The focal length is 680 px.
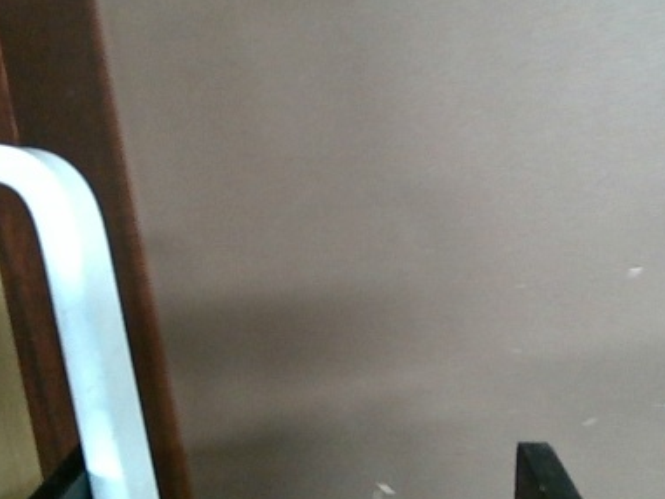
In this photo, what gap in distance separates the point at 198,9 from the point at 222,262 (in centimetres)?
10.7

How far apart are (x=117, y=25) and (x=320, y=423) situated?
7.51 inches

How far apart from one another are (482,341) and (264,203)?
0.349 feet

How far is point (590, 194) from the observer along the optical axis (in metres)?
0.260

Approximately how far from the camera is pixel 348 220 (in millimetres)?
279

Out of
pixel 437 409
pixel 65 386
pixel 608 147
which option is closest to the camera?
pixel 65 386

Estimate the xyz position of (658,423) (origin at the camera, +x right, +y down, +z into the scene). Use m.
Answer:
(0.129, 0.069, 0.264)

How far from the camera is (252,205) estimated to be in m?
0.287

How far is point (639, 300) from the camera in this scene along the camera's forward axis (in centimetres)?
26.1

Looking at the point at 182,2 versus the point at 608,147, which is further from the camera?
the point at 182,2

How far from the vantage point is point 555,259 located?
10.44 inches

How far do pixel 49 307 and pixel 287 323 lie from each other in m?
0.130

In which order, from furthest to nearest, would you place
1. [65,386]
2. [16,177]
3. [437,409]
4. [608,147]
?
[437,409] → [608,147] → [65,386] → [16,177]

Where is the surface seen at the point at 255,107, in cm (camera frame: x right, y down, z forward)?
(-3.2, -5.9, 28.2)

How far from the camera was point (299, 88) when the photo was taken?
0.277 meters

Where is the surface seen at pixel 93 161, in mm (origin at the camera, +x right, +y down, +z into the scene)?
(-94, -35, 270)

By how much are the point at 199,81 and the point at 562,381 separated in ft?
0.636

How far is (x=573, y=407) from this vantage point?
0.270 metres

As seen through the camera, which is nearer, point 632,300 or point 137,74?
point 632,300

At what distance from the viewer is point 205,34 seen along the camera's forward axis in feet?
0.927

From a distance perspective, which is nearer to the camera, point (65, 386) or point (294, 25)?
point (65, 386)

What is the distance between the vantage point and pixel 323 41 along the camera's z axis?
0.273 meters

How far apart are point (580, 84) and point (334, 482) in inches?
7.59
